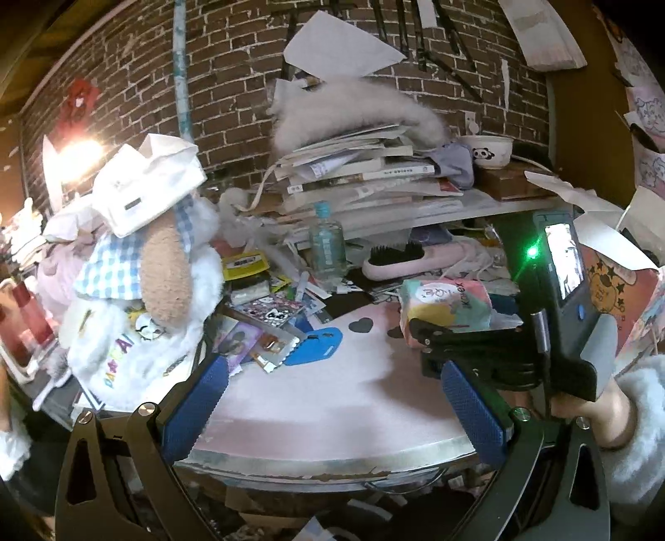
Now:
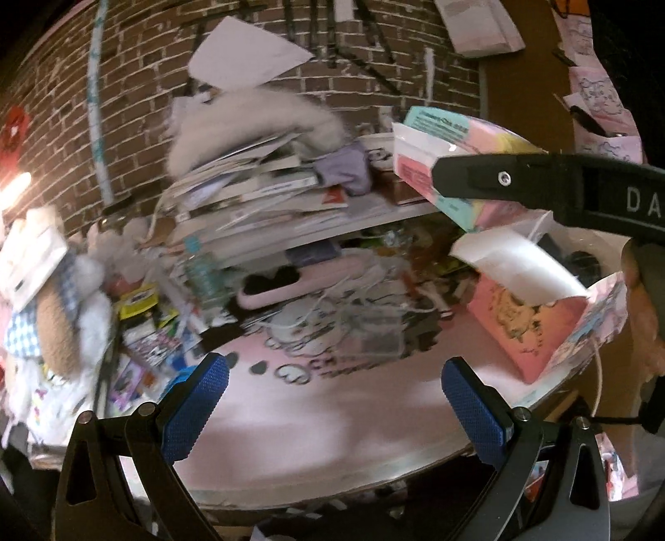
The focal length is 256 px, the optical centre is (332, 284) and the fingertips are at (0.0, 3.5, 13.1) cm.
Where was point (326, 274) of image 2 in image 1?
[446, 254]
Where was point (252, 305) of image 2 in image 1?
[379, 276]
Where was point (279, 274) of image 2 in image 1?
[408, 248]
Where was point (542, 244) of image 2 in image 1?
[624, 234]
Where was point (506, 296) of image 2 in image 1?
[596, 280]
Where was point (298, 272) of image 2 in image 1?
[422, 249]
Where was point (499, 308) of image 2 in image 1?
[591, 290]
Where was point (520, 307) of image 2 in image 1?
[608, 288]
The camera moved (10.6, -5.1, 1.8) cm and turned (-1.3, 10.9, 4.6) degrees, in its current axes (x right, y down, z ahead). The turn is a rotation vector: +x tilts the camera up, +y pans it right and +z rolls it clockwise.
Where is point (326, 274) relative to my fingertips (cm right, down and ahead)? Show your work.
Same point in image 1: (446, 254)
Lens distortion: too large to triangulate
Estimated depth ≈ 36.9 cm
Right of the camera = (x − centre x) × depth / focal length = (326 − 332) × 36.9 / 256 = -0.9 cm
Down from the camera = (y − centre y) × depth / focal length = (274 − 284) × 36.9 / 256 = -1.4 cm
From the fingertips = (right, down, depth) − fingertips = (-0.9, -1.4, 36.9) − (0.0, 3.5, 13.1) = (-0.9, -4.9, 23.8) cm
If I closed now, would that point be between the fingertips? no
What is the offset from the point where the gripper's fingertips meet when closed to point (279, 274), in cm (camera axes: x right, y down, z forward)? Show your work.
Same point in image 1: (408, 248)
Lens distortion: small
With the camera's turn undone = (408, 248) rotated by (1.3, -10.9, -4.6) degrees = (354, 240)
Shift in x = 354 − 279 = 75 px
Pixels from centre = 354 − 332 = 22 px
Depth = (focal length × move right − pixels from centre × move ahead) / shift = (256 × 10.6 − 22 × 1.8) / 75 = (2713.6 − 39.6) / 75 = 2674 / 75 = 35.7 cm
Right of the camera = (x − centre x) × depth / focal length = (279 − 332) × 35.7 / 256 = -7.4 cm
Down from the camera = (y − centre y) × depth / focal length = (274 − 284) × 35.7 / 256 = -1.4 cm
From the fingertips = (right, down, depth) − fingertips = (-7.4, -1.4, 35.7) − (0.0, 3.5, 13.1) = (-7.4, -4.9, 22.6) cm
If I closed now, would that point be between the fingertips? no
